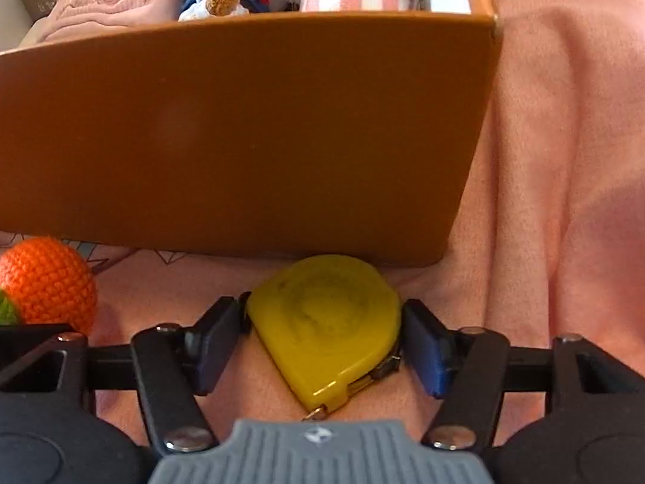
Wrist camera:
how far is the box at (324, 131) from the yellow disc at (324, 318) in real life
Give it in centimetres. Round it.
6 centimetres
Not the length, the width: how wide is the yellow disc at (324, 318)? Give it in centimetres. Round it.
4 centimetres
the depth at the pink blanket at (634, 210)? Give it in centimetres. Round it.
12 centimetres
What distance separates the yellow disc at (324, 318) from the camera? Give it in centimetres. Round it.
13 centimetres
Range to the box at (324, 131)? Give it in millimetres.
110 millimetres
